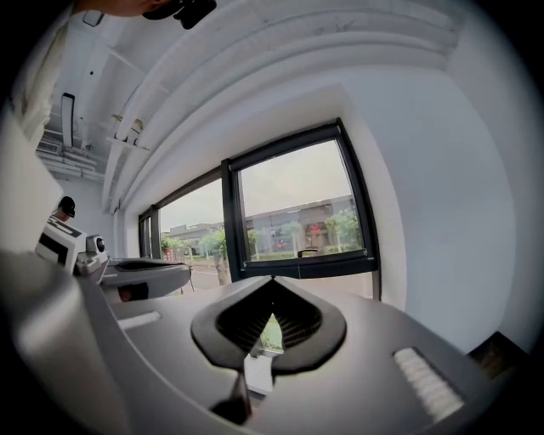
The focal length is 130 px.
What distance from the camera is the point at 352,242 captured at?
2.117 ft

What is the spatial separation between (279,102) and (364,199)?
66.8 centimetres

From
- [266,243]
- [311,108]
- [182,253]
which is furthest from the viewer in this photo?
[182,253]

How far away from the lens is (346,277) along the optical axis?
0.640m

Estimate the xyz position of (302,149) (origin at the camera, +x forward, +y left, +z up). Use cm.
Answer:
(79.6, -20.0, 43.3)

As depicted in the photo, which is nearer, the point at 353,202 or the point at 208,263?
the point at 353,202

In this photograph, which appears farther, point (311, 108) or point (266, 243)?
point (266, 243)

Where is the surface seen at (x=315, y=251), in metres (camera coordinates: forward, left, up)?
(0.721, -0.257, -0.224)

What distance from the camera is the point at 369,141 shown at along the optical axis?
399mm

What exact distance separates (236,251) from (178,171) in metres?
0.867

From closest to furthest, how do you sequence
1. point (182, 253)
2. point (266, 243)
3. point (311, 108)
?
1. point (311, 108)
2. point (266, 243)
3. point (182, 253)

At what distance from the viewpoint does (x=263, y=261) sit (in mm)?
801

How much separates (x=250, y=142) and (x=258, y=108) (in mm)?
270

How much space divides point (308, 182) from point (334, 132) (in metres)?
0.359

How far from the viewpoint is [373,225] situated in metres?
0.547

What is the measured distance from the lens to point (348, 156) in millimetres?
634

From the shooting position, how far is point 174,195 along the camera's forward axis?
4.393ft

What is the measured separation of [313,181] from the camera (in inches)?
29.86

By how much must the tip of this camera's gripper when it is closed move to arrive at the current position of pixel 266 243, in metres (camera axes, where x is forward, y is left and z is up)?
(0.740, 0.033, -0.144)

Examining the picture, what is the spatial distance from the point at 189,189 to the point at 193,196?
0.114m

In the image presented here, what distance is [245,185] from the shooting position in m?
0.947

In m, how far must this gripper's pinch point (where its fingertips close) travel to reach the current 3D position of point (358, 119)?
0.672

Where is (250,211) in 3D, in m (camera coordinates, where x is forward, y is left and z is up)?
(0.913, 0.160, 0.023)

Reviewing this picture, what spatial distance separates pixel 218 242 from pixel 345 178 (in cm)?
103.6

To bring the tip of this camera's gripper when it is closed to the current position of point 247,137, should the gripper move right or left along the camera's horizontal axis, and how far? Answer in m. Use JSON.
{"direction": "left", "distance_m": 0.155}

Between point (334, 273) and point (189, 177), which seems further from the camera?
point (189, 177)

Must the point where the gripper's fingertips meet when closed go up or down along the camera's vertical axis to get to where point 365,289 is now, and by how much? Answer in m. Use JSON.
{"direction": "down", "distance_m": 0.389}
